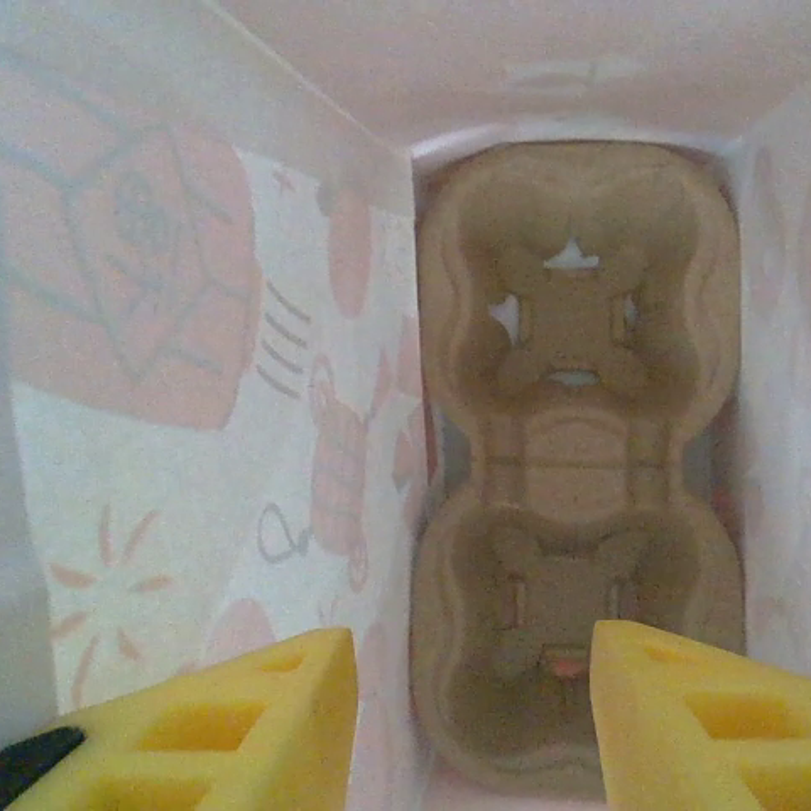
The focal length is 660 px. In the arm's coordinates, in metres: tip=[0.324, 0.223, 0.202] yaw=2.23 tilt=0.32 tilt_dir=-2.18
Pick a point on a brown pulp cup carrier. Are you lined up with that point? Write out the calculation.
Brown pulp cup carrier: at (575, 509)
Where the gripper would land: (508, 465)
Offset right in the image ~ 0.022 m
Offset up in the image ~ -0.014 m
Image right, in the arm's axes = (cos(yaw), sin(yaw)) = (cos(2.23), sin(2.23)) = (-0.612, 0.790)
Image up, in the arm's axes = (-sin(yaw), cos(yaw)) = (-0.790, -0.612)
Move = offset right * image right + offset up * image up = 0.022 * (-0.612, 0.790) + (-0.014) * (-0.790, -0.612) = (-0.002, 0.026) m
Goal = tip + move = (0.324, 0.223) + (-0.002, 0.026) = (0.322, 0.249) m
Length of the move = sqrt((-0.002)**2 + 0.026**2) = 0.026 m
Lined up (within 0.02 m)? 0.026 >= 0.02, so no
